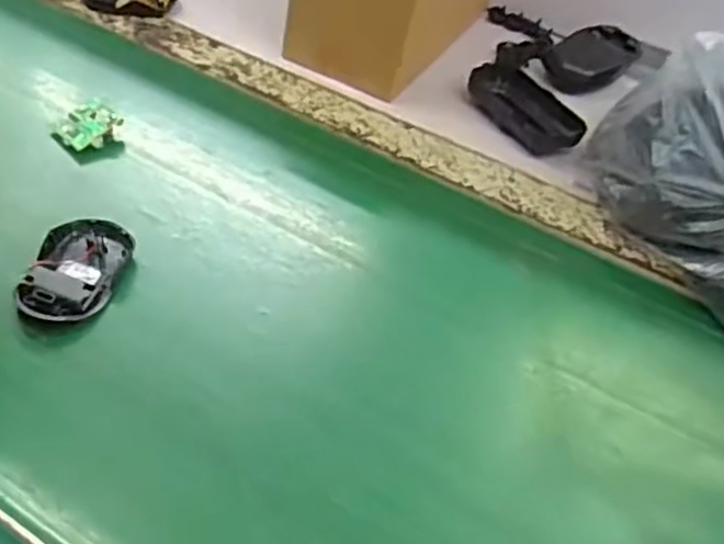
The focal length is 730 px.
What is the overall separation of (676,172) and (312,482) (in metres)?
0.331

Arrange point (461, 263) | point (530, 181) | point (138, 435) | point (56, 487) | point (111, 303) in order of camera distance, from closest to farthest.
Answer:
point (56, 487), point (138, 435), point (111, 303), point (461, 263), point (530, 181)

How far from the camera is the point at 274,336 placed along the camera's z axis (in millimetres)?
479

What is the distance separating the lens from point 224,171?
57.3cm

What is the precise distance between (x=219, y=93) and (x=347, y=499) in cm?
38.2

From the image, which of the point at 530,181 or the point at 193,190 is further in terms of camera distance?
the point at 530,181

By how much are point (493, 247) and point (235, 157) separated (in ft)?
0.695

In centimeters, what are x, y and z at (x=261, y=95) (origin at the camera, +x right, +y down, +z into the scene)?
(-9.2, -15.4, 65.4)

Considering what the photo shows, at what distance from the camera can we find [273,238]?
534 mm

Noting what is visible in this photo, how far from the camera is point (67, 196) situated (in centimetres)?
53.9

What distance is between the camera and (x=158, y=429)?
0.423 m

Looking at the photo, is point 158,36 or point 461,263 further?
point 158,36

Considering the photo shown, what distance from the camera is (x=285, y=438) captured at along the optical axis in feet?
1.440

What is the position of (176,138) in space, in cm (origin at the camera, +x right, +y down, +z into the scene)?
(-15.5, -11.0, 59.8)

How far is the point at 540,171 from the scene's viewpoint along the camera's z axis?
655 millimetres

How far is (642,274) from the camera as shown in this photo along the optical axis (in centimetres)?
57.6

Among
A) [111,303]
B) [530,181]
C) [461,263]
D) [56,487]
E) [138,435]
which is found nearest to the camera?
[56,487]

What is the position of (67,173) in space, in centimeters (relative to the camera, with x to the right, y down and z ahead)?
(-23.4, -7.8, 55.6)

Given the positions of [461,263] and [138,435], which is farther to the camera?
[461,263]

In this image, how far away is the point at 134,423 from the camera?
0.421 meters

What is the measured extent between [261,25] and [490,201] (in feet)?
0.978

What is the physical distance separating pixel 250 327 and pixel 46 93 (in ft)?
0.978

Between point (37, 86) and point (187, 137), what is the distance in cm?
14.2
